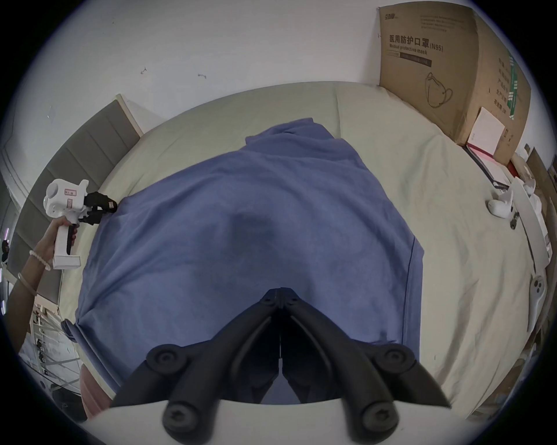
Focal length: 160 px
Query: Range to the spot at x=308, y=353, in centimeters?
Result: 6 cm
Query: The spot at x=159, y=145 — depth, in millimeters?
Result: 451 mm
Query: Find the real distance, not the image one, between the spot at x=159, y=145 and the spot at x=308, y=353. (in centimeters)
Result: 68 cm
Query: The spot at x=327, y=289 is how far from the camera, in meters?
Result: 0.14 m
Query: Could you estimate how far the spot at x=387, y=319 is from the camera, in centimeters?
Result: 11 cm
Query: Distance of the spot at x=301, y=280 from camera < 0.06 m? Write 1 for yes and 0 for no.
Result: 0
